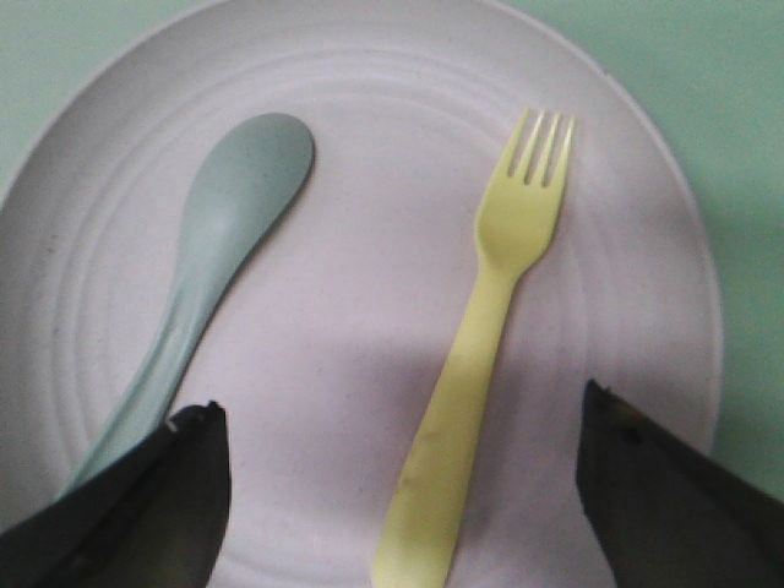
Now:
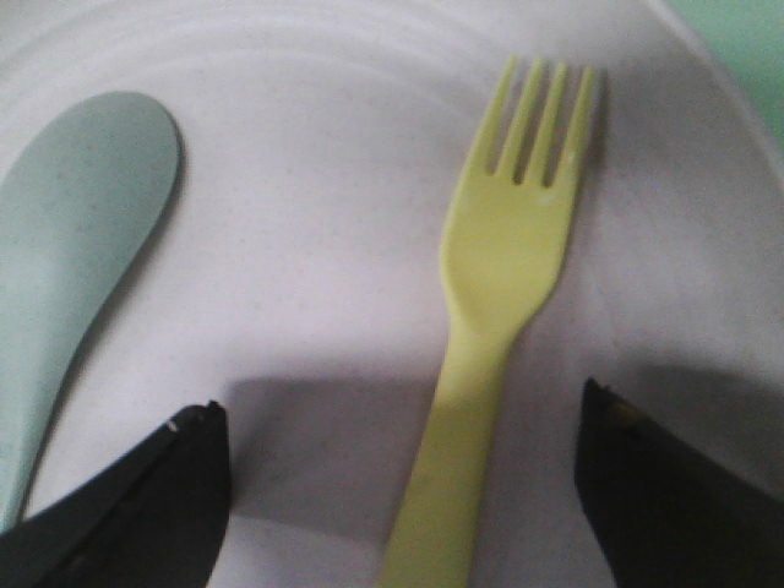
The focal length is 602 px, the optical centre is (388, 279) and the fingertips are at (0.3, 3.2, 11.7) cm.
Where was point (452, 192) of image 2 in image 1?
[486, 186]
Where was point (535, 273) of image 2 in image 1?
[535, 237]
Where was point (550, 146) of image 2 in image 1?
[548, 163]
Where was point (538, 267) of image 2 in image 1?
[538, 232]
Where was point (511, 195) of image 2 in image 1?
[522, 190]
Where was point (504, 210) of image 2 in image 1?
[517, 198]
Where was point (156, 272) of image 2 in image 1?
[290, 225]
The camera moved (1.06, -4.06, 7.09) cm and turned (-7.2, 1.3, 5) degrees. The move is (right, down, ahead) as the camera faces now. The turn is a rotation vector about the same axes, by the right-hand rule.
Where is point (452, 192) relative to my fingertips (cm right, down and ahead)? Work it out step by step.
In image 1: (486, 186)
Lens distortion: small
With the camera's turn undone = (486, 186) rotated by (7.2, -1.3, -5) degrees = (463, 99)
Disparity in y = 99 − 192 = -93 px
Pixels from centre = 99 − 279 = -180 px
Depth = (focal length × move down − pixels from centre × move ahead) / disparity = (602 × (-4.06) − (-180) × 7.09) / (-93) = (-2444.12 − (-1276.2)) / (-93) = -1167.92 / (-93) = 12.6 cm
Right of the camera = (x − centre x) × depth / focal length = (452 − 388) × 12.6 / 602 = 1.3 cm
Down from the camera = (y − centre y) × depth / focal length = (192 − 279) × 12.6 / 602 = -1.8 cm
From the fingertips = (right, down, depth) − fingertips = (1.3, -1.8, 12.6) − (0.3, 3.2, 11.7) = (1.0, -5.0, 0.9) cm
Between the fingers? no
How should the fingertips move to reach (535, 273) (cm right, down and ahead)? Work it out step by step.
In image 1: (535, 237)
Lens distortion: small
With the camera's turn undone = (535, 237) rotated by (7.2, -1.3, -5) degrees = (516, 148)
Disparity in y = 148 − 273 = -125 px
Pixels from centre = 148 − 279 = -131 px
Depth = (focal length × move down − pixels from centre × move ahead) / disparity = (602 × (-4.06) − (-131) × 7.09) / (-125) = (-2444.12 − (-928.79)) / (-125) = -1515.33 / (-125) = 12.1 cm
Right of the camera = (x − centre x) × depth / focal length = (535 − 388) × 12.1 / 602 = 3.0 cm
Down from the camera = (y − centre y) × depth / focal length = (273 − 279) × 12.1 / 602 = -0.1 cm
From the fingertips = (right, down, depth) − fingertips = (3.0, -0.1, 12.1) − (0.3, 3.2, 11.7) = (2.7, -3.3, 0.4) cm
Between the fingers? no
